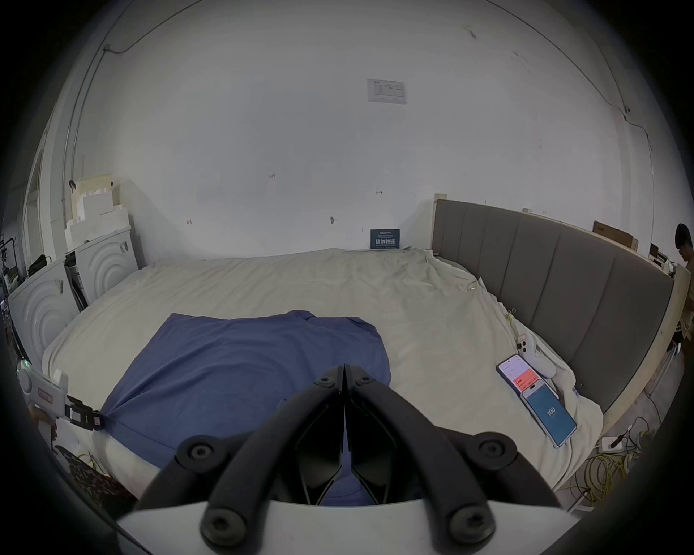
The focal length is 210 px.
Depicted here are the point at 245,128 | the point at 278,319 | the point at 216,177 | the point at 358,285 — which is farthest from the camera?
the point at 216,177

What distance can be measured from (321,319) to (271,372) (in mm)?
190

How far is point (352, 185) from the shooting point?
3.526 ft

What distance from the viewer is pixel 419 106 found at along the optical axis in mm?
877

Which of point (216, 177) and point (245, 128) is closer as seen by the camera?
point (245, 128)

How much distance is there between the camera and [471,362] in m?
0.368

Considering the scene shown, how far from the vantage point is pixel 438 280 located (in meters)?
0.710

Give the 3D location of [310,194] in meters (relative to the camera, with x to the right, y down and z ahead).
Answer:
(-0.210, -0.472, 1.083)

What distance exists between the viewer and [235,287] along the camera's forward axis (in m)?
0.733

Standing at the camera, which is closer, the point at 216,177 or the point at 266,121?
the point at 266,121

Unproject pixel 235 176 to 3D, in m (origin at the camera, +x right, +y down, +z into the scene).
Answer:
(-0.664, -0.606, 1.007)

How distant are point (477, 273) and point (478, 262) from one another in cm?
4.3

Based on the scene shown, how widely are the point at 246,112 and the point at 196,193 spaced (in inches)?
23.41

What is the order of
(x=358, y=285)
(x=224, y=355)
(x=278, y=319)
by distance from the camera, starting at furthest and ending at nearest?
(x=358, y=285), (x=278, y=319), (x=224, y=355)

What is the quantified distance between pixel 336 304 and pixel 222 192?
3.411ft

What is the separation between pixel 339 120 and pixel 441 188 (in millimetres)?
710

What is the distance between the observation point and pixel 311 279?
78.9 cm

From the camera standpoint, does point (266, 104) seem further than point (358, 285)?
Yes

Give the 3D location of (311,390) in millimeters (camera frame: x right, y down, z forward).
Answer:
(-15, 48, 78)

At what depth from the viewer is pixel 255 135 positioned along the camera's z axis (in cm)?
92.0

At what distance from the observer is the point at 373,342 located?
449 millimetres

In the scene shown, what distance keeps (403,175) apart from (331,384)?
3.951ft

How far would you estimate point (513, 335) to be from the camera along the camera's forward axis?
39.7 cm
